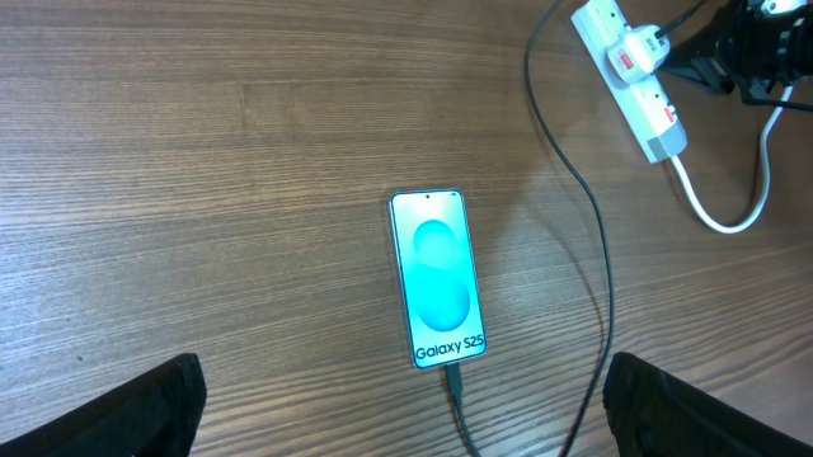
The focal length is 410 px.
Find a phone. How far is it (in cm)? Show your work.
Pixel: (430, 226)
Edges: (424, 192), (451, 362)
Apparent size = sqrt((451 - 424)^2 + (362 - 192)^2) = 172 px
Real size ≈ 14.3 cm
Depth = focal length * real size / apparent size = 410 * 14.3 / 172 = 34.1 cm
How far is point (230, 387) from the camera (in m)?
0.280
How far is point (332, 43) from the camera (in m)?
0.353
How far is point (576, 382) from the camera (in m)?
0.396
